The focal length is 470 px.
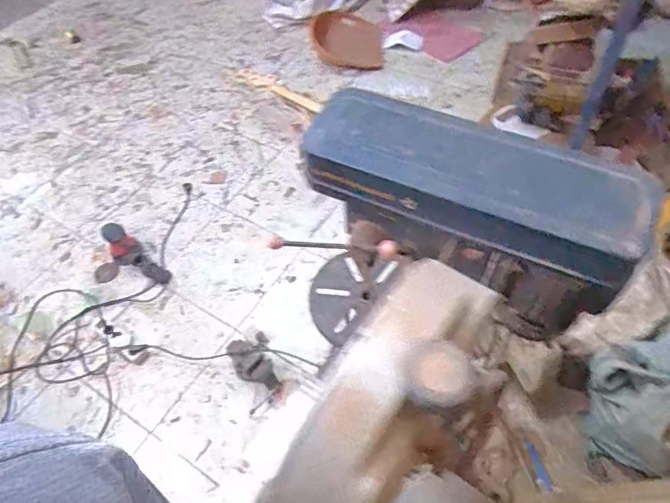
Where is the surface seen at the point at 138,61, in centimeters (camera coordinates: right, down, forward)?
(-99.3, -96.5, 238.2)

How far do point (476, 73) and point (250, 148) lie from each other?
115.0 cm

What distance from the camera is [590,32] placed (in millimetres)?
1524

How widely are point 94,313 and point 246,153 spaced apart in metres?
0.91

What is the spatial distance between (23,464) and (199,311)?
1479 mm

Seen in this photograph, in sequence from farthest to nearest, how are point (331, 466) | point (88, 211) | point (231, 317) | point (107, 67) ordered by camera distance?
point (107, 67) > point (88, 211) > point (231, 317) > point (331, 466)

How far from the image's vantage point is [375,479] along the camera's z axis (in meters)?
0.29

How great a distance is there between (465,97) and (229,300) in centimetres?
150.2

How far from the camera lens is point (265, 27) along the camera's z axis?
254.5 centimetres

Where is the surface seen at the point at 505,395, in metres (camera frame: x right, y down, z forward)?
(0.487, 0.413, 1.344)

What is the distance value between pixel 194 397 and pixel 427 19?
2105 mm

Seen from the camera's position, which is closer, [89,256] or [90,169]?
[89,256]

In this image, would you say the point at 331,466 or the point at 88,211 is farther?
the point at 88,211

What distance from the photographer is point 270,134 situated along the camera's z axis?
2.13 metres

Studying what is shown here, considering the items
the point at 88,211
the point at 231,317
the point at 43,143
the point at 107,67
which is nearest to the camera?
the point at 231,317

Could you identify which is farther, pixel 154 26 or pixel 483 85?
pixel 154 26

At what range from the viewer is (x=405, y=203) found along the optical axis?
2.213 ft

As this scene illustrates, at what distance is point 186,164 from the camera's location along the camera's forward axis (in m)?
2.01

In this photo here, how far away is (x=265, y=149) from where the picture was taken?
206.5 cm

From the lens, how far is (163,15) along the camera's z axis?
8.339ft

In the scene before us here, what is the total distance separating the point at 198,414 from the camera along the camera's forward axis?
1.41 meters

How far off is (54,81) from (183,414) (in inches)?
74.40

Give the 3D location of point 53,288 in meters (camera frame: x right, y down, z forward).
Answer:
(-1.015, 0.134, 1.693)
